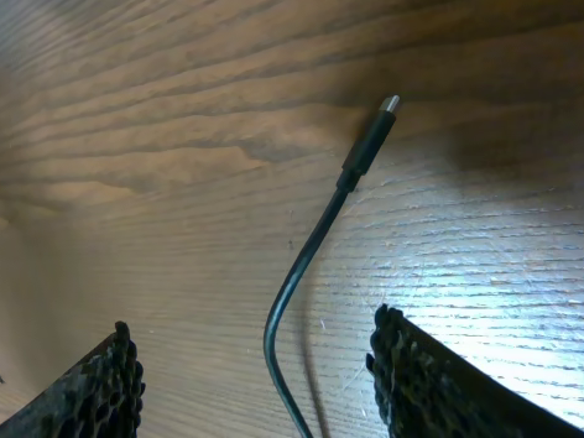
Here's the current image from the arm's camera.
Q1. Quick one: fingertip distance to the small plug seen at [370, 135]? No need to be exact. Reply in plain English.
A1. Estimated at 0.09 m.

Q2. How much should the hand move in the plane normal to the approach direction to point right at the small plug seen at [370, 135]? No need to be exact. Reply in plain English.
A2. You'd move 0.04 m to the right and 0.04 m up.

